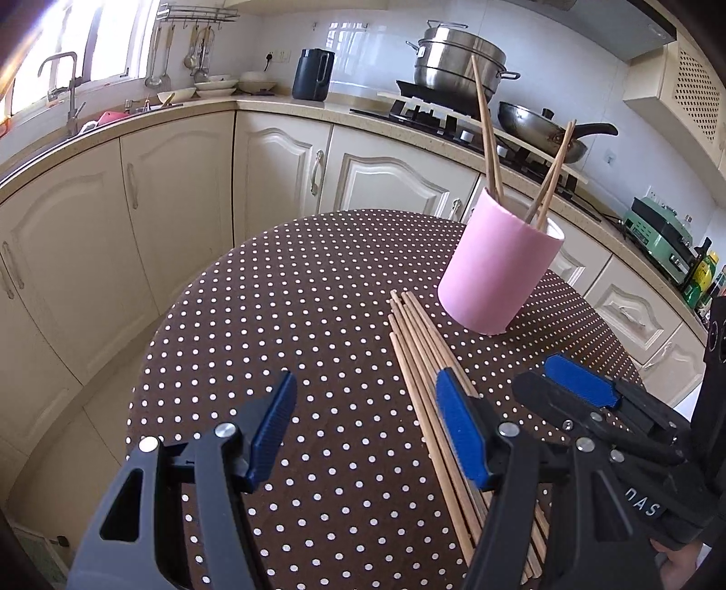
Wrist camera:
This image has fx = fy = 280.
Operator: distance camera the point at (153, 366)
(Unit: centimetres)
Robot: 14 centimetres
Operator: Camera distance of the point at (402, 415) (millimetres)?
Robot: 168 millimetres
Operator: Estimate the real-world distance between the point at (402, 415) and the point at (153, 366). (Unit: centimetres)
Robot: 17 centimetres
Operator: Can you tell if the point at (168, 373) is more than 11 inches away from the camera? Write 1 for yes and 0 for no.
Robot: 0
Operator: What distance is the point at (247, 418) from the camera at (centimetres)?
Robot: 8 centimetres
